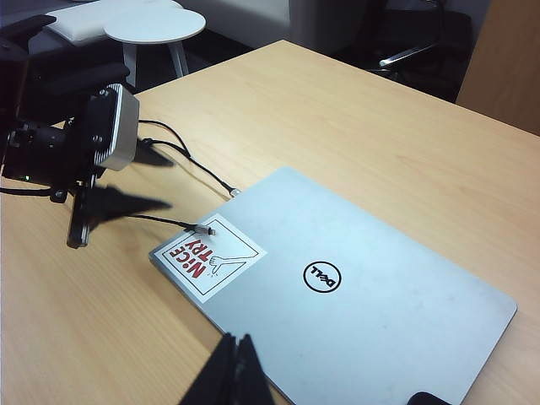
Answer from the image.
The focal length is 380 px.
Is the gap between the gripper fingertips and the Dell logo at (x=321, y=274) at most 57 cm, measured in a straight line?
yes
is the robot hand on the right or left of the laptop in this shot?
left
